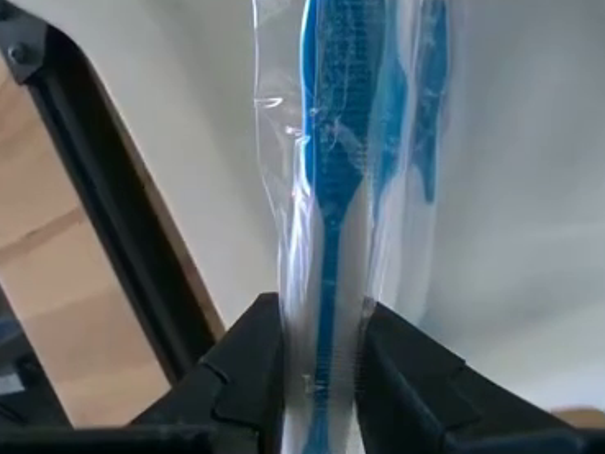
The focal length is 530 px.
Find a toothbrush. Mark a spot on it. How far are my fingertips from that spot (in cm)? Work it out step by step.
Where the fingertips would meet: pixel (316, 319), depth ≈ 11.0 cm
Toothbrush: pixel (345, 7), depth ≈ 7.1 cm
Ahead = object depth - fingertip depth = 7.1 - 11.0 = -3.9 cm
Right of the fingertips ≈ 0.0 cm
Down from the fingertips ≈ -4.8 cm
Total distance = sqrt(ahead^2 + right^2 + down^2) = sqrt((-3.9)^2 + 0.0^2 + (-4.8)^2) = 6.2 cm
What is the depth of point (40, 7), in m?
0.158
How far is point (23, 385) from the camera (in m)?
1.334
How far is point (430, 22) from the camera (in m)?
0.164
